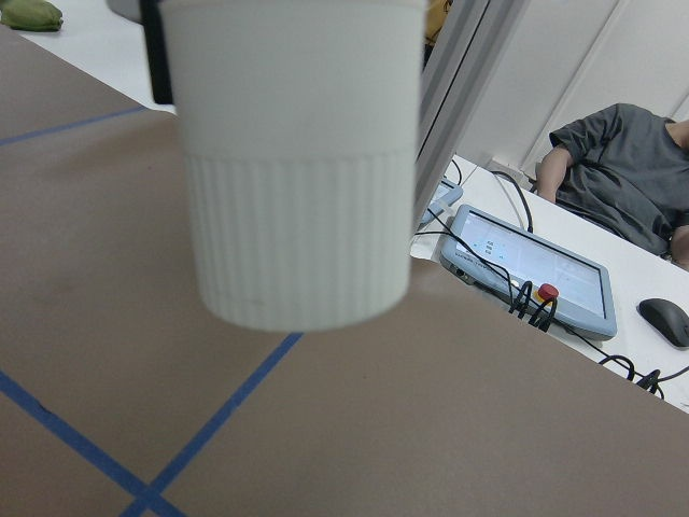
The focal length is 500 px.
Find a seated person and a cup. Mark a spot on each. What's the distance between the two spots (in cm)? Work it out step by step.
Seated person: at (624, 162), depth ≈ 158.7 cm
Cup: at (296, 194), depth ≈ 11.2 cm
Difference across the image ≈ 94.7 cm
Depth difference = 158.7 - 11.2 = 147.5 cm
Straight-line distance = √(difference across the image² + depth difference²) = √(94.7² + 147.5²) = 175.3 cm
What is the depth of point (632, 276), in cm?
102.0
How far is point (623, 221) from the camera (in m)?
1.511
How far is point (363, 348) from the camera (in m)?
0.474
